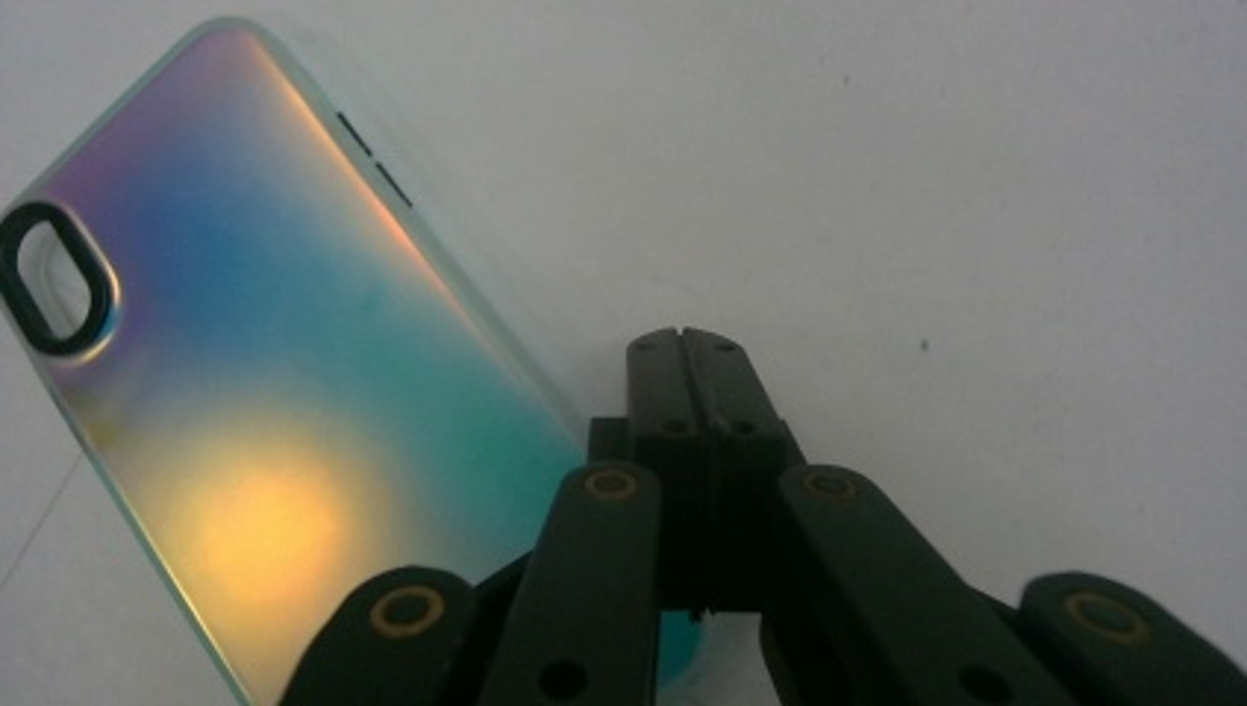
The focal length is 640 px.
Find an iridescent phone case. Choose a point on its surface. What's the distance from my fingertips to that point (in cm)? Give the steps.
Where the fingertips would meet: pixel (673, 389), depth ≈ 11.2 cm
Iridescent phone case: pixel (327, 436), depth ≈ 10.1 cm
Forward = object depth - fingertip depth = 10.1 - 11.2 = -1.1 cm
Right of the fingertips ≈ -5.5 cm
Down from the fingertips ≈ 0.7 cm
Distance = √(forward² + right² + down²) = √((-1.1)² + (-5.5)² + 0.7²) = 5.7 cm
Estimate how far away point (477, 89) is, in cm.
12.3
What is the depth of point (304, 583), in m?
0.099
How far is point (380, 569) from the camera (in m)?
0.098
